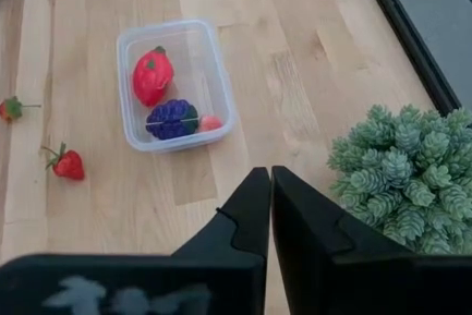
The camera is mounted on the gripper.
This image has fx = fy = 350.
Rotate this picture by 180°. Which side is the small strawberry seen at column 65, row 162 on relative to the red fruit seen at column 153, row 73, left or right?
right
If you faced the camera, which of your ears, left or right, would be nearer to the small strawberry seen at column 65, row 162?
right
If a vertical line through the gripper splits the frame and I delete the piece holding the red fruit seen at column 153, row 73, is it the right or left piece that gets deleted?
left
